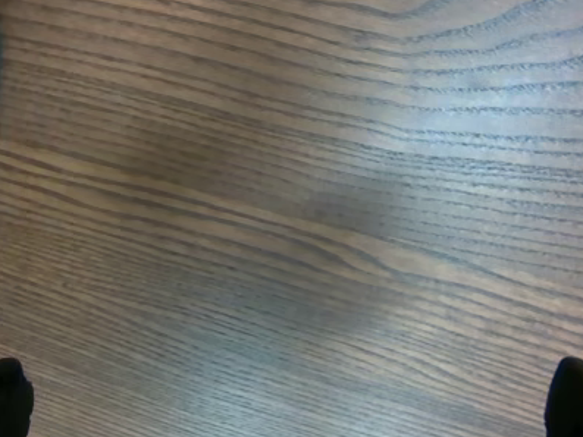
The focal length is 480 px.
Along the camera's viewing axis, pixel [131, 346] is 24.8 centimeters out.
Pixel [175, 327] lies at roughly 24.4 centimeters from the camera.
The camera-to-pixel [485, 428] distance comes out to 24.0 centimeters.
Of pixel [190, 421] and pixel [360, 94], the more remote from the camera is pixel [190, 421].
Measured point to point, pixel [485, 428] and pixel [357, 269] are 10.3 centimeters apart.
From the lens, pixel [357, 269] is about 23.1 centimeters away.
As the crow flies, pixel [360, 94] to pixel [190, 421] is 19.0 centimeters.
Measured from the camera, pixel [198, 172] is 22.8 centimeters away.
